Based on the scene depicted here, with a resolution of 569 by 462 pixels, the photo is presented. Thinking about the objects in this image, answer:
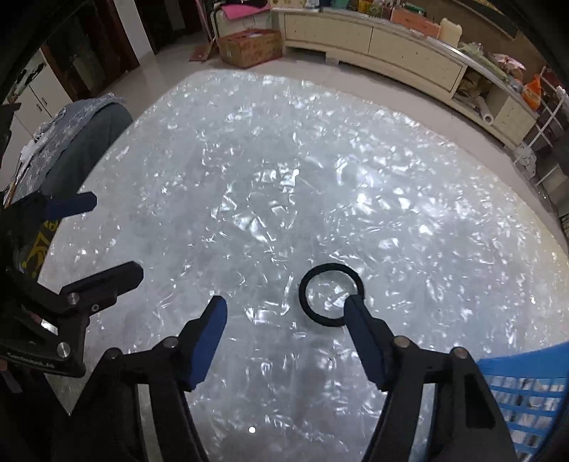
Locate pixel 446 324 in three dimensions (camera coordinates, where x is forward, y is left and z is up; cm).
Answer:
(13.5, -13.2, -6.8)

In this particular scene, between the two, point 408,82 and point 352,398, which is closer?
point 352,398

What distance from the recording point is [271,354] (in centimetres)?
13.6

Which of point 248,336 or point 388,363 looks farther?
point 248,336

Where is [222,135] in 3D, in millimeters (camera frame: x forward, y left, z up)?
(211, 71, 116)

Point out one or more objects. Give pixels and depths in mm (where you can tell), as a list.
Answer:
- counter (285, 178): 187 mm
- blue slatted plastic basket (526, 391)
- black ring (331, 295)

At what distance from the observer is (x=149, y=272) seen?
16.1 centimetres

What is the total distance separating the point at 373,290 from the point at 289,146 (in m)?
0.15

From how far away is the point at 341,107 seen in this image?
223 mm

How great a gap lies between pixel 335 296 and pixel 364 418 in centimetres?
10.1

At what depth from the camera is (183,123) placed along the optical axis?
227mm

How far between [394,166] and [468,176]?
111 millimetres

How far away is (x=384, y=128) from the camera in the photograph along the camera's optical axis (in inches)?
8.24

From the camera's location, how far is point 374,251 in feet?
0.53

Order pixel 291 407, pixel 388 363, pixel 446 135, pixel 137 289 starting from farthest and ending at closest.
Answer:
pixel 446 135
pixel 137 289
pixel 291 407
pixel 388 363

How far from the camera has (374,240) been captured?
16.4 cm

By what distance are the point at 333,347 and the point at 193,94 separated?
1.182ft

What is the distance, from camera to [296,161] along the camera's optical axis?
0.19m
